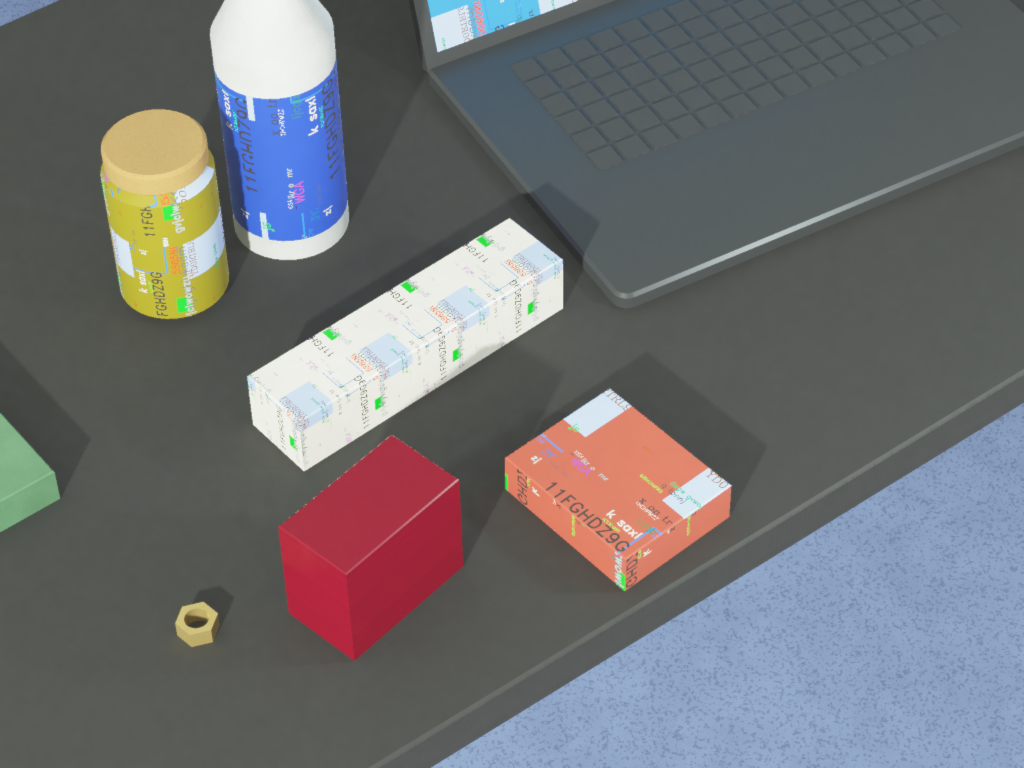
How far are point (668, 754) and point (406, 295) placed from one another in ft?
3.34

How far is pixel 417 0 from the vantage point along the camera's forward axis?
1.63 meters

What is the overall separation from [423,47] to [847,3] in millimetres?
274

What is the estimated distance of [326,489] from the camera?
4.394 ft

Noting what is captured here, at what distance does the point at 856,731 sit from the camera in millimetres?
2412

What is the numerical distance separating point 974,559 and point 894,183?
40.88 inches

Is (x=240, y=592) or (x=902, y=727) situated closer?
(x=240, y=592)

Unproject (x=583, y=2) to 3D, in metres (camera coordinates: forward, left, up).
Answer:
(1.685, -0.045, 0.242)

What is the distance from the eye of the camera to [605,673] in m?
2.46

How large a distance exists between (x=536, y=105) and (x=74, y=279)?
30.2 centimetres

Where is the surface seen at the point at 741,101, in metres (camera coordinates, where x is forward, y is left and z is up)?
(1.625, -0.140, 0.173)

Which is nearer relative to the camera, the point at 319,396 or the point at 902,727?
the point at 319,396

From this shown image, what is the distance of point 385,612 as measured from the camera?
1352 mm

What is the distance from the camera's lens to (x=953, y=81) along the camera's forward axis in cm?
163.6

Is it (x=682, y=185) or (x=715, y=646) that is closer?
(x=682, y=185)

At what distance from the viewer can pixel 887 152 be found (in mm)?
1592

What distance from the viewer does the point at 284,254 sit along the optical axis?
5.091ft

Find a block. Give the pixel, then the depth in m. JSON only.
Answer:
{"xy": [372, 546], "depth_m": 1.313}
